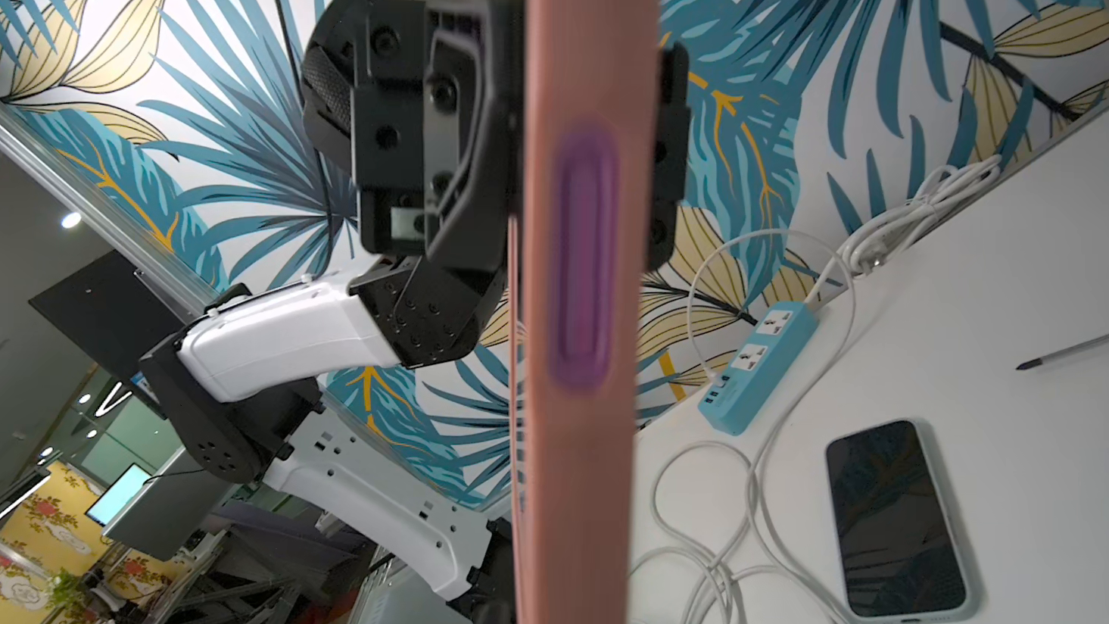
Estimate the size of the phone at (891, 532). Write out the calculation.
Physical size ~ 14.7 cm
Endpoints: (864, 430), (916, 622)
Size in the image = sqrt((916 - 864)**2 + (622 - 430)**2) = 199 px
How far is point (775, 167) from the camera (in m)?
0.604
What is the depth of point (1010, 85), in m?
0.550
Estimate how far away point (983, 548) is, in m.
0.326
